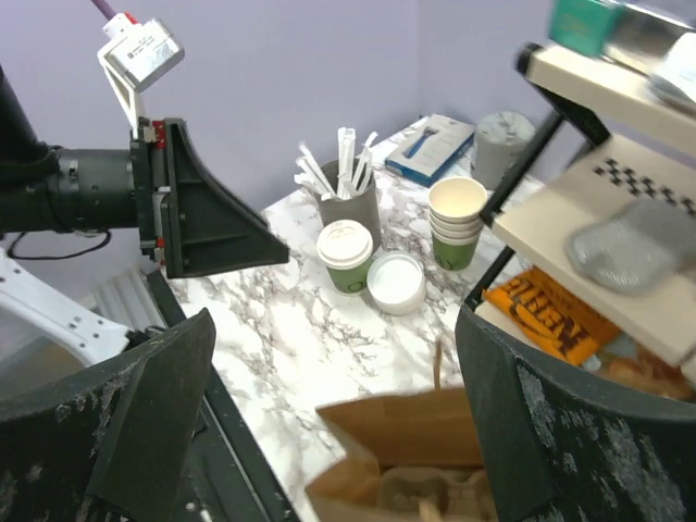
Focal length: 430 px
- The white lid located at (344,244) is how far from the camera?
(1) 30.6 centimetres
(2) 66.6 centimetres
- 2
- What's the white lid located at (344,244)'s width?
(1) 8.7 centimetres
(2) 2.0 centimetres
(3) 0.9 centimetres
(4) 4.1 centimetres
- 1
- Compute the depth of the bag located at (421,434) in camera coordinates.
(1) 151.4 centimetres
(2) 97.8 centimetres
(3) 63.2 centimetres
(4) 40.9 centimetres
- 4
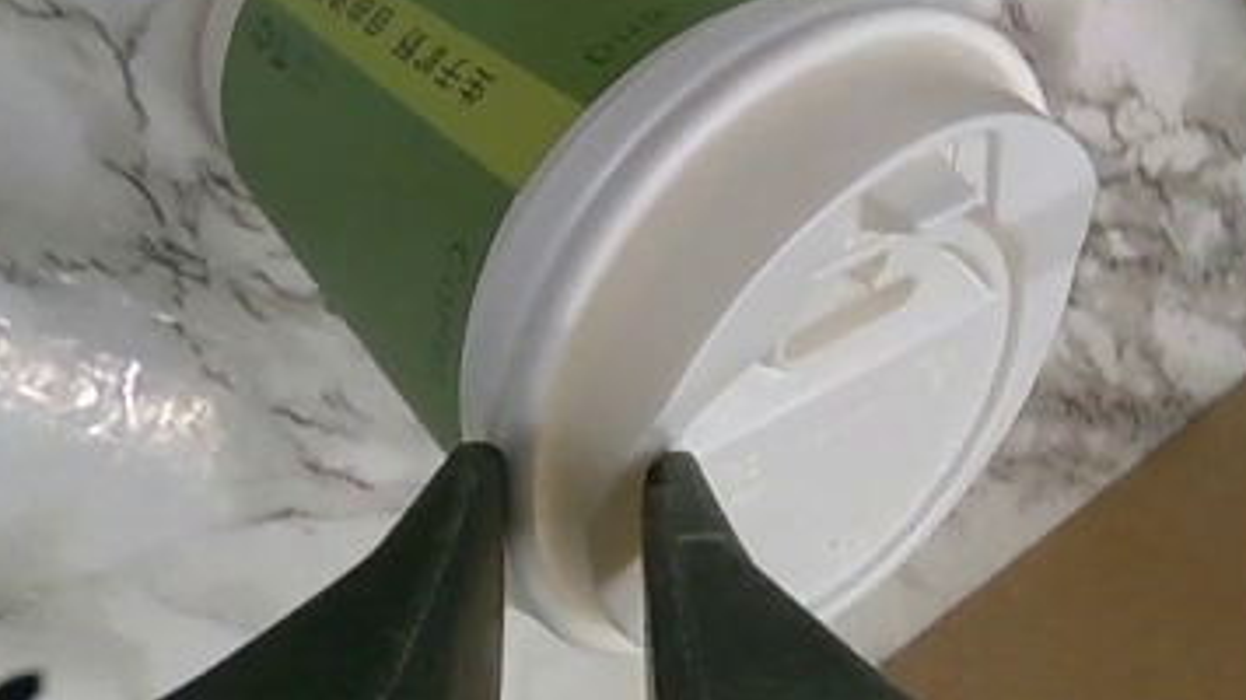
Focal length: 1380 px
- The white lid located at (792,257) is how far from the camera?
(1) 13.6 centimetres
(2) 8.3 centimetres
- 1
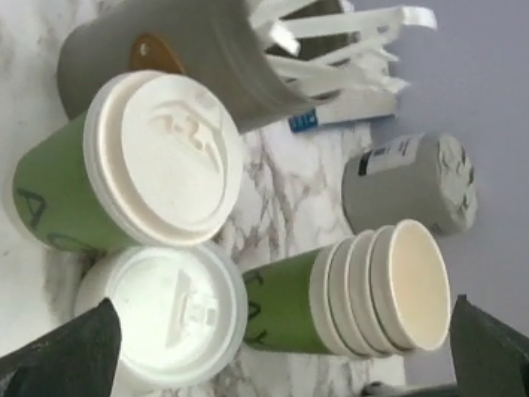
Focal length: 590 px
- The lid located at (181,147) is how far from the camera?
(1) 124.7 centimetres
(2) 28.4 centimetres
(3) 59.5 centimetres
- 2
